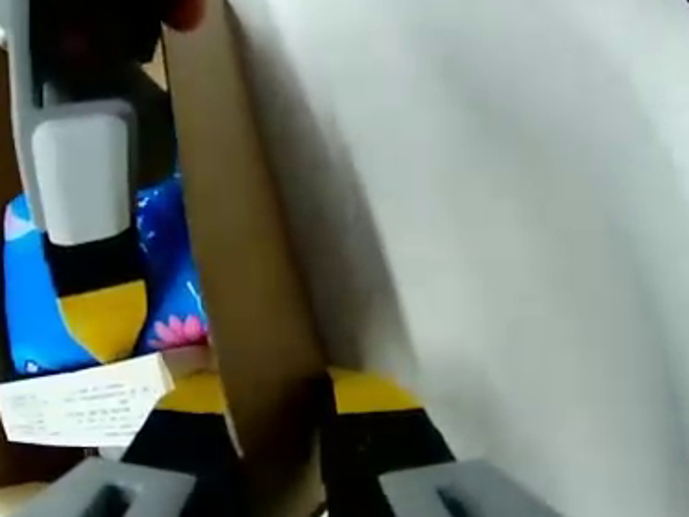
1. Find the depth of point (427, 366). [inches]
6in.
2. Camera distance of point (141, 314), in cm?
10cm.
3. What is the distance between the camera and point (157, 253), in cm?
12cm.
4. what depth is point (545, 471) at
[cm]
12cm.
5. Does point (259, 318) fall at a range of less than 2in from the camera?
No.
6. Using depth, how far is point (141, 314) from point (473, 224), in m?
0.12m.
